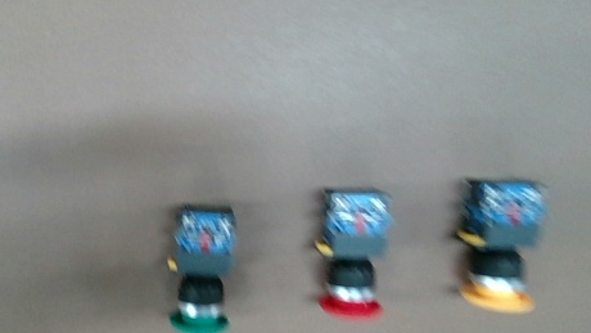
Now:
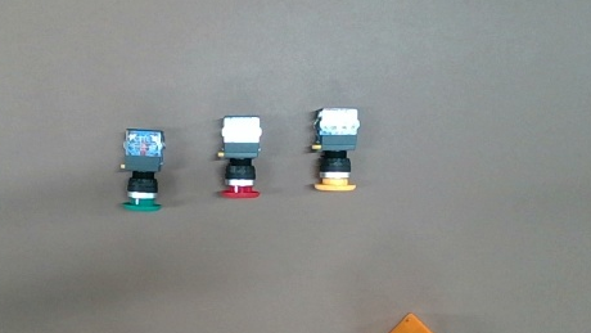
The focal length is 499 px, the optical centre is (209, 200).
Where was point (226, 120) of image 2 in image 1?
[335, 198]
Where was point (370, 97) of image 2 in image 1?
[556, 161]
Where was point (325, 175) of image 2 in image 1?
[482, 280]
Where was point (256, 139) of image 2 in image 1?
[379, 231]
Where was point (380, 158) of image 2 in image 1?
[558, 250]
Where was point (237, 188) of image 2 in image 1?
[345, 299]
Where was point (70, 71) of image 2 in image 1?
[90, 116]
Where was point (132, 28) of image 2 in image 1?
[188, 51]
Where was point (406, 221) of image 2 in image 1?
out of view
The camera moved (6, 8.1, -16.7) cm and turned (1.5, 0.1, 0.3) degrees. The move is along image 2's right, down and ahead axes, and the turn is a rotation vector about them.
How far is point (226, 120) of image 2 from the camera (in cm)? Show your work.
Match in image 1: (335, 198)
Lens distortion: small
With the camera's turn undone = (335, 198) rotated by (-1.5, -0.1, -0.3) degrees = (334, 210)
Shift in x = 334 - 226 = 108 px
Pixels from centre = 334 - 209 = 125 px
Depth = (focal length · move right - pixels from centre · move ahead) / shift = (499 · 6 - 125 · (-16.7)) / 108 = (2994 - (-2087.5)) / 108 = 5081.5 / 108 = 47.1 cm
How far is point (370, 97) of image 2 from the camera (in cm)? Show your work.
Match in image 1: (556, 161)
Lens distortion: small
With the camera's turn undone = (556, 161) rotated by (-1.5, -0.1, -0.3) degrees = (554, 172)
Shift in x = 554 - 370 = 184 px
Pixels from centre = 554 - 209 = 345 px
Depth = (focal length · move right - pixels from centre · move ahead) / shift = (499 · 6 - 345 · (-16.7)) / 184 = (2994 - (-5761.5)) / 184 = 8755.5 / 184 = 47.6 cm
